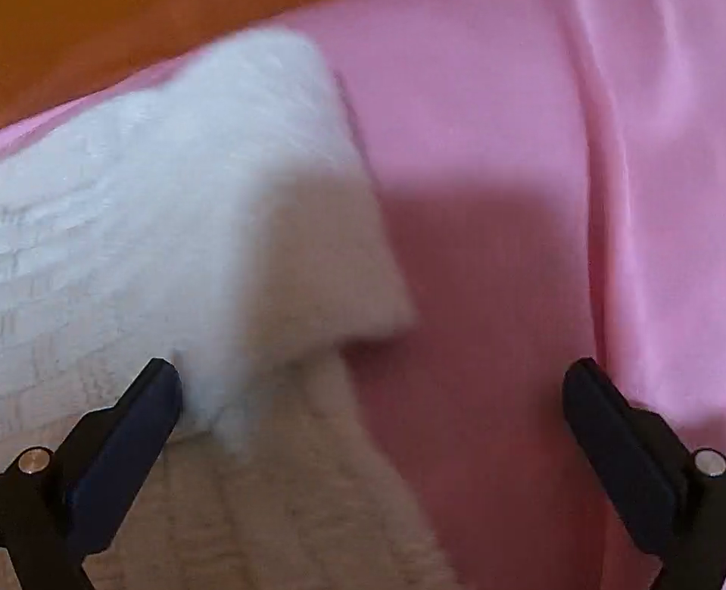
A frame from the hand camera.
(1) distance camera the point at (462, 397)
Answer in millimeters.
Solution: ~139 mm
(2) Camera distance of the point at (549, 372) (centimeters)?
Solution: ~13.8 cm
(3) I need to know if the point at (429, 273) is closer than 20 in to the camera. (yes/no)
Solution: Yes
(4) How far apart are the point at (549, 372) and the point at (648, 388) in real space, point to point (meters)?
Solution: ~0.034 m
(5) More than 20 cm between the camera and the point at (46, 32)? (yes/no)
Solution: Yes
